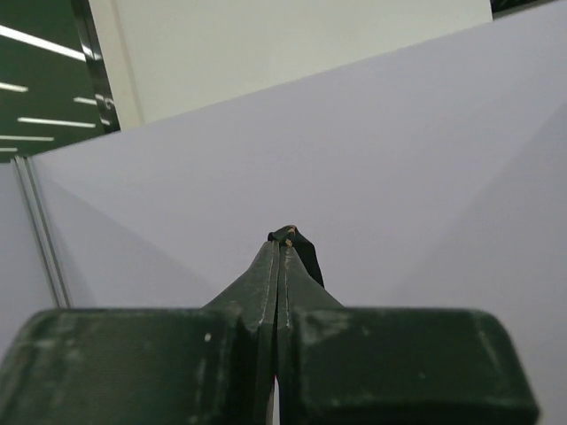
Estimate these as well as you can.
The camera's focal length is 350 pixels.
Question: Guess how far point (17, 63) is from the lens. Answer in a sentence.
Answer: From the lens, point (17, 63) is about 2317 millimeters away.

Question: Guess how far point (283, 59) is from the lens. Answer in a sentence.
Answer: From the lens, point (283, 59) is about 1247 millimeters away.

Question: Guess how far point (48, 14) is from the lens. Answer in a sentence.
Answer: From the lens, point (48, 14) is about 2222 millimeters away.

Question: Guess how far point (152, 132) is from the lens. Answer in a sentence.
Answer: From the lens, point (152, 132) is about 728 millimeters away.

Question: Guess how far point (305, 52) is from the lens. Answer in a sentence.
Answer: From the lens, point (305, 52) is about 1220 millimeters away.

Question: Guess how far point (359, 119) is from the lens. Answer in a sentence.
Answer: From the lens, point (359, 119) is about 606 millimeters away.

